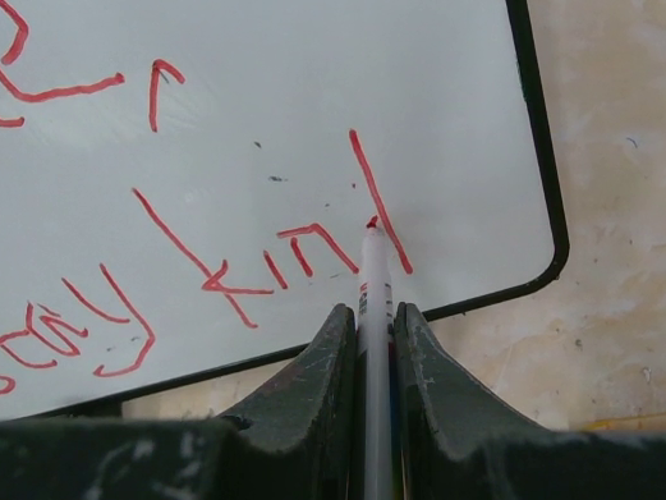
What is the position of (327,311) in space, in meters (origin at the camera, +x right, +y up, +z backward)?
(-0.001, -0.025, -0.227)

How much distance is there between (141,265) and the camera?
8.56 inches

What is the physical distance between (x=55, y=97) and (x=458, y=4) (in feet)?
0.410

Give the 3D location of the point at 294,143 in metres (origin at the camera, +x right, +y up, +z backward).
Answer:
(-0.012, 0.035, -0.183)

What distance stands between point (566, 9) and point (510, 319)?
0.546 ft

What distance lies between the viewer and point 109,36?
16.5 cm

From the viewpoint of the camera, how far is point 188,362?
249 mm

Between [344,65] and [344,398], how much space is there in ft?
0.355

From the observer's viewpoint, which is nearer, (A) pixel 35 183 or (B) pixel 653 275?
(A) pixel 35 183

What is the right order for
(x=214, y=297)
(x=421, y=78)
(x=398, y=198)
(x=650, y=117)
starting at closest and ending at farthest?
(x=421, y=78), (x=398, y=198), (x=214, y=297), (x=650, y=117)

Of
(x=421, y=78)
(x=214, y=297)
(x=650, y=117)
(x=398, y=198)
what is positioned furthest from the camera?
(x=650, y=117)

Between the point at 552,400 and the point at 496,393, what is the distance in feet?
0.079

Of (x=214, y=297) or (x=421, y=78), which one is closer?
(x=421, y=78)

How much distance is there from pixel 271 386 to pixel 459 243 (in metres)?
0.127

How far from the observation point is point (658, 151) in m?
0.243

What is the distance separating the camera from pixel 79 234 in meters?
0.210

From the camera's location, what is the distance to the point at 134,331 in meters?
0.239

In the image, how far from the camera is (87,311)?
0.233m

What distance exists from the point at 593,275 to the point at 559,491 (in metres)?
0.232

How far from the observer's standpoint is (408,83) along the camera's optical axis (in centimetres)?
16.7

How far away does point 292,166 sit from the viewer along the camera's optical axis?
0.617 feet

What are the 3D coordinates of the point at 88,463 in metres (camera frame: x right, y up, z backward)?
(-0.014, -0.013, -0.035)
